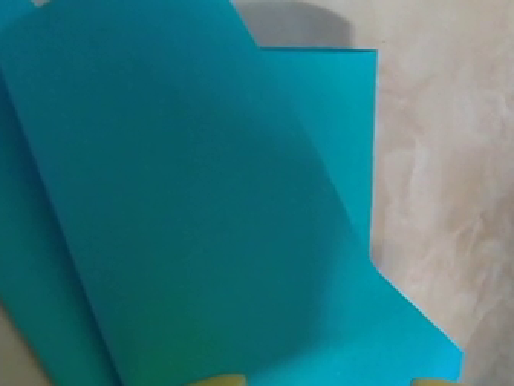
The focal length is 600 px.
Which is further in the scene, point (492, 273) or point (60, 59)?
point (492, 273)

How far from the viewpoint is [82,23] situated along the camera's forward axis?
7.2 centimetres

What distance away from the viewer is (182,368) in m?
0.089

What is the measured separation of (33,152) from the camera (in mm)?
71

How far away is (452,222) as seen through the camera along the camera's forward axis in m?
0.148

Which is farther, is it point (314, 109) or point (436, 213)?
point (436, 213)

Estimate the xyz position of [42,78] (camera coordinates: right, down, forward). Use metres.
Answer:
(-0.024, -0.013, 0.070)

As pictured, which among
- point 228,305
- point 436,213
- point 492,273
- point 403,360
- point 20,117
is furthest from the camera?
point 492,273

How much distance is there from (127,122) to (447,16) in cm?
8.5

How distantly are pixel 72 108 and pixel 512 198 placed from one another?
0.141 m

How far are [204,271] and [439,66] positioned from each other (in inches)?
3.04

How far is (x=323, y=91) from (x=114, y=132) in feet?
0.114

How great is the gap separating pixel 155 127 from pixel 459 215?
0.319ft

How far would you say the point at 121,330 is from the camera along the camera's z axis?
0.271ft

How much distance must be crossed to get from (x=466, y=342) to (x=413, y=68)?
84mm

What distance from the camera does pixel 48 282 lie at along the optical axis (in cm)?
7.6

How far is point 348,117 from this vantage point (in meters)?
0.099

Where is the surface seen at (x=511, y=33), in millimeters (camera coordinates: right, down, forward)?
(69, -43, 155)

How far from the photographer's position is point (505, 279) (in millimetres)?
179

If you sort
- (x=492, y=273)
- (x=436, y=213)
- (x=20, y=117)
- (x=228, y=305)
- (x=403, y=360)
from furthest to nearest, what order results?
(x=492, y=273)
(x=436, y=213)
(x=403, y=360)
(x=228, y=305)
(x=20, y=117)

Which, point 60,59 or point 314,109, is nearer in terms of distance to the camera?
point 60,59

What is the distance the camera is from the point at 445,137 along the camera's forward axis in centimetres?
13.9

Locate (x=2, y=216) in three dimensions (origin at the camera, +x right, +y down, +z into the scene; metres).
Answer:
(-0.028, 0.003, 0.070)
